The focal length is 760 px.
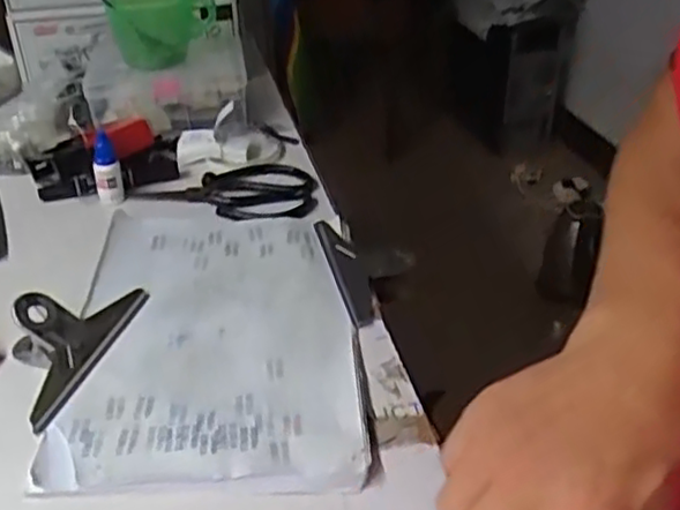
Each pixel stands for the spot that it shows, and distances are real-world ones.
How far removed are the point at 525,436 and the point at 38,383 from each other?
0.363 meters

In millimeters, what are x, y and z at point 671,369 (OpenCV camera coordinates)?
(144, 50, 336)

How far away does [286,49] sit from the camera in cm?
238.8

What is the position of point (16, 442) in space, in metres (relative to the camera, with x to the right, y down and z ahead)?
(-0.215, 0.125, 0.497)

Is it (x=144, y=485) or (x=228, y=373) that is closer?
(x=144, y=485)

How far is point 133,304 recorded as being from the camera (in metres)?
0.594

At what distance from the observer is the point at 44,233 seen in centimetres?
70.4

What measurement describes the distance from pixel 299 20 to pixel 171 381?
6.493 feet

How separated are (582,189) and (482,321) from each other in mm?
477

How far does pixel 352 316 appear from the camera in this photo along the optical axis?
591mm

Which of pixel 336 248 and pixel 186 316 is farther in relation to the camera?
pixel 336 248

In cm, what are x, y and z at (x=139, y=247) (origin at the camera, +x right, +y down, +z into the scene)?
(-17.6, -0.7, 65.9)

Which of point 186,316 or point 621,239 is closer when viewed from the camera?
point 621,239

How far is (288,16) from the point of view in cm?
227.6

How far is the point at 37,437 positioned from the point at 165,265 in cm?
19.5

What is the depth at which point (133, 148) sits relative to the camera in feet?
2.561

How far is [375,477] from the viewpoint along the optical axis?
1.544 ft

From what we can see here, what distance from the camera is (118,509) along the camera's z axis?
447 mm

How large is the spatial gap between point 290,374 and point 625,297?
0.250 m

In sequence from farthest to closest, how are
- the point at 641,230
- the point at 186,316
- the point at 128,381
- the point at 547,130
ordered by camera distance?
the point at 547,130
the point at 186,316
the point at 128,381
the point at 641,230

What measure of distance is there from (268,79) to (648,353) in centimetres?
75.1

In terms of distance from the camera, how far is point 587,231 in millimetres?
1671

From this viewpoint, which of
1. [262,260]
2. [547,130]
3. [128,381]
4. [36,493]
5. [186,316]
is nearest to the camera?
[36,493]
